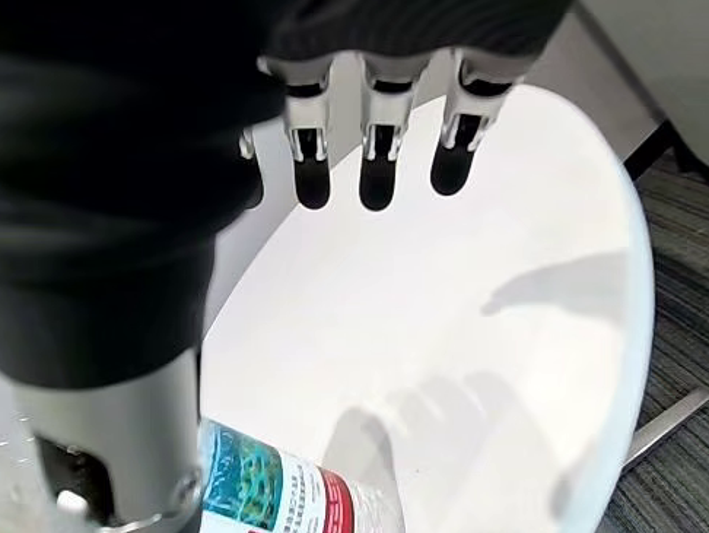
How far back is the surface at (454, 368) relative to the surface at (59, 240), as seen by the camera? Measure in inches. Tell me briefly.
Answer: Estimated 9 inches.
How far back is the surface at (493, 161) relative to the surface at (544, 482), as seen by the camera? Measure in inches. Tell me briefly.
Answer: Estimated 6 inches.
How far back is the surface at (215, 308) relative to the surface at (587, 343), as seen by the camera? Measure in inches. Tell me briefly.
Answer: Estimated 22 inches.
